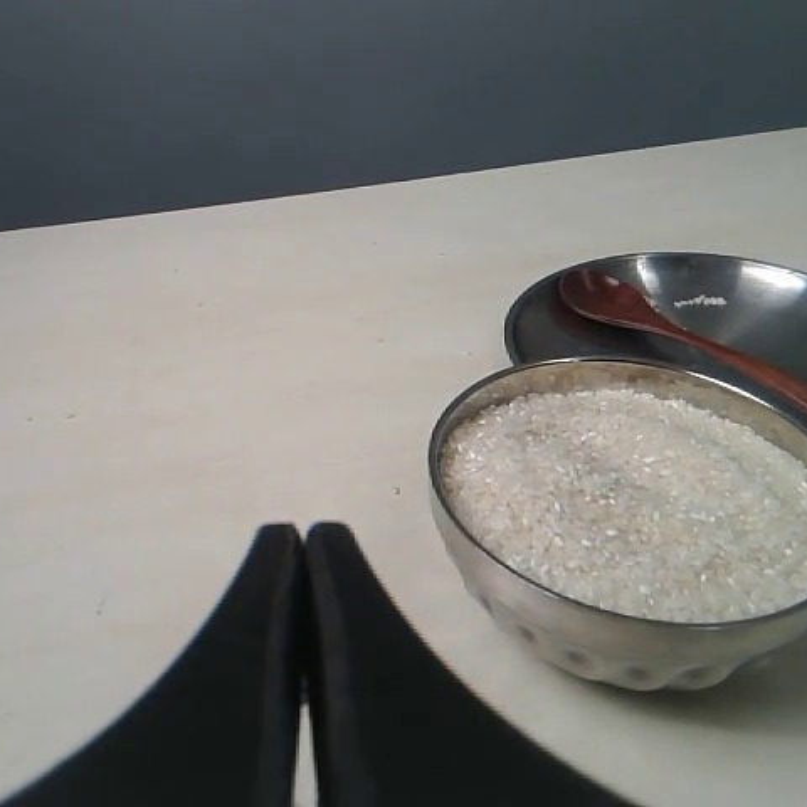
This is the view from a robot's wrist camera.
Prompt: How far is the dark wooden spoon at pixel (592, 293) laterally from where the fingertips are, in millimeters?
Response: 177 millimeters to the right

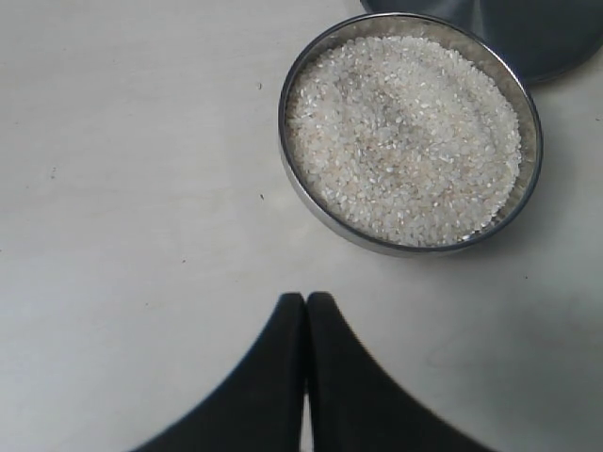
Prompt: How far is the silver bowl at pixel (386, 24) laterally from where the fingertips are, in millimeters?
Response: 48 millimeters to the right

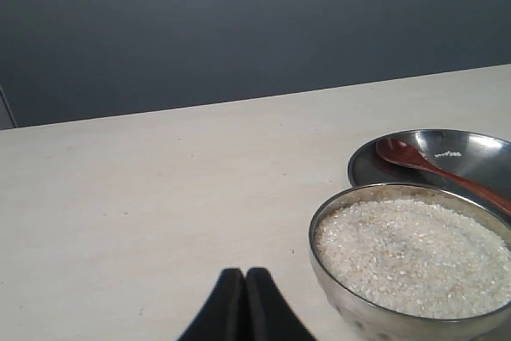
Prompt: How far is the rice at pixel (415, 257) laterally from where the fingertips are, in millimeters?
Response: 116 millimeters to the right

